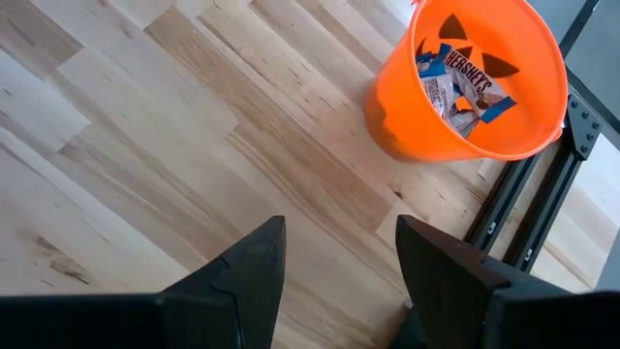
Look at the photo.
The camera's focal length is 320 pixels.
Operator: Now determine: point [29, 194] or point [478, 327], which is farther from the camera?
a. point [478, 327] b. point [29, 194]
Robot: b
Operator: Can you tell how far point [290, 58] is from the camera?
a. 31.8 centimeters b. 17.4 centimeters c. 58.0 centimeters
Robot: a
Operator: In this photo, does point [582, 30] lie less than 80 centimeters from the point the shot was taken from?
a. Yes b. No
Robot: b
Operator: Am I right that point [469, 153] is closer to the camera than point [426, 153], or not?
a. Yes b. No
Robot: a
